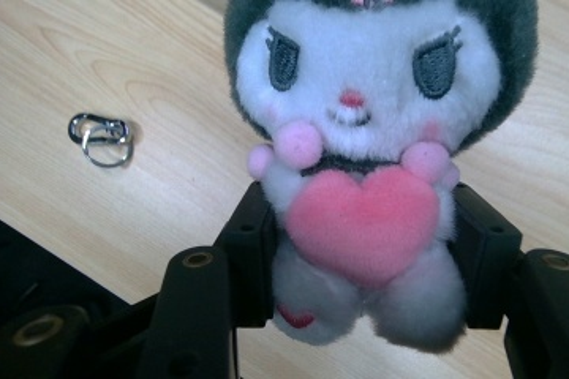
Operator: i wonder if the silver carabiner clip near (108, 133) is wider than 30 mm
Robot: yes
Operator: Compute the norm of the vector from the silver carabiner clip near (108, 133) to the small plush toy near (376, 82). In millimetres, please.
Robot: 244
